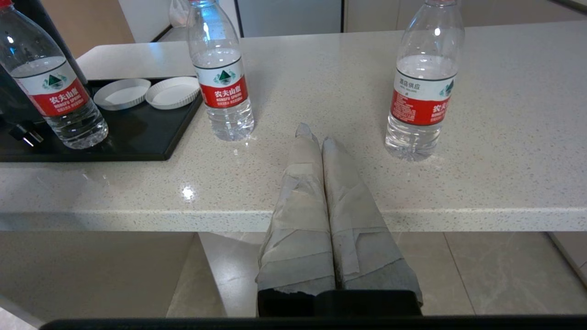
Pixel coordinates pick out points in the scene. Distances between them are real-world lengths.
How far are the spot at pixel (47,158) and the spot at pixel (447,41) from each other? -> My estimate is 0.547 m.
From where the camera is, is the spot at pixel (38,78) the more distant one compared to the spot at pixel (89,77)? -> No
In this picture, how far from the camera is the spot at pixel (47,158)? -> Approximately 0.431 m.
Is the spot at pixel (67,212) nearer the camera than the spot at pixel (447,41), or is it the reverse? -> the spot at pixel (447,41)
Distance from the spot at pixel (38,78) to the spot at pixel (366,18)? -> Best guess: 1.843 m.
